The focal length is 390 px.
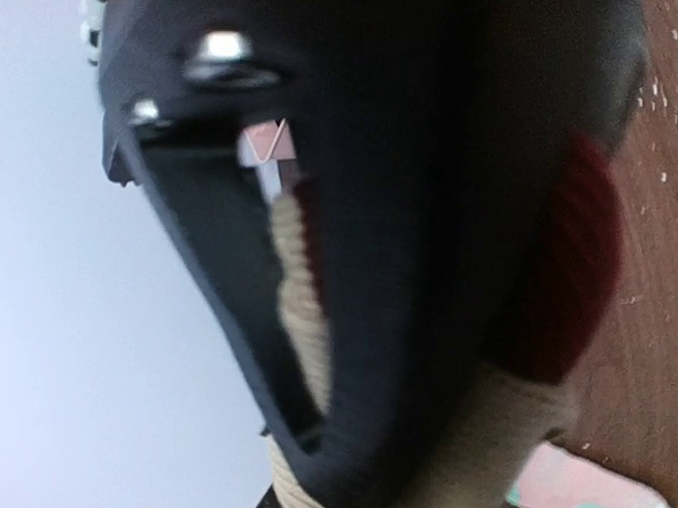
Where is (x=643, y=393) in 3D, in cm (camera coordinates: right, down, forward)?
(22.3, 10.1, 21.0)

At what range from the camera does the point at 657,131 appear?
191mm

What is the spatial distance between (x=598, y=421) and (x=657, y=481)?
0.08 metres

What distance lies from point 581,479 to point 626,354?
0.12 m

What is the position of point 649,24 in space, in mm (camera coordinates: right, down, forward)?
(214, -166, 177)

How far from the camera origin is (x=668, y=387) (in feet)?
0.64

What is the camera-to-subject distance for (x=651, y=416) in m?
0.20

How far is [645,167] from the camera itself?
202mm

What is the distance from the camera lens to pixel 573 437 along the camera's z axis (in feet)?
0.84

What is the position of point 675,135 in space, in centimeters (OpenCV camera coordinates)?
(22.1, -8.2, 18.1)

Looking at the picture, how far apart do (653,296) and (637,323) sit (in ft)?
0.08

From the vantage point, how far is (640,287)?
0.699ft

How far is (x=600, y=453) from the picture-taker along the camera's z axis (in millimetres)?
235

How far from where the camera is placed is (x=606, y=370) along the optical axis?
0.24m

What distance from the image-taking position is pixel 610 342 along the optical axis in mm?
233
